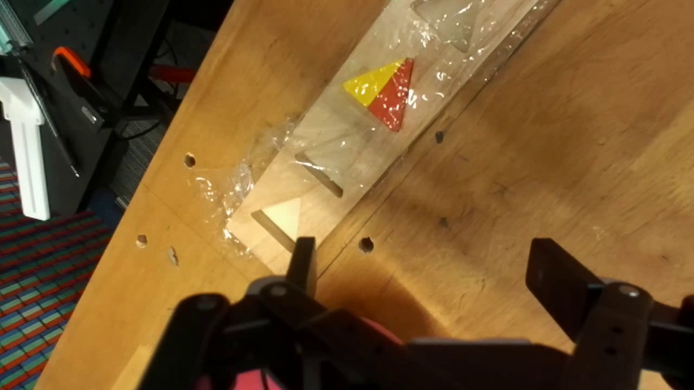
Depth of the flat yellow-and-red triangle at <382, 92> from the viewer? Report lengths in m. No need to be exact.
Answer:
0.19
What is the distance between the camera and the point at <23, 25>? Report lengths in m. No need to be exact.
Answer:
0.42
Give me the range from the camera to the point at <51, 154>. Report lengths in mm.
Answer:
472
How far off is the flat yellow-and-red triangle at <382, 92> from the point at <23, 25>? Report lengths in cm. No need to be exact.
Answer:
45
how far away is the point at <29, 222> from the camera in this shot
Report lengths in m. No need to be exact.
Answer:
1.15
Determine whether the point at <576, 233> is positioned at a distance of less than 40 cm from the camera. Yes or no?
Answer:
yes
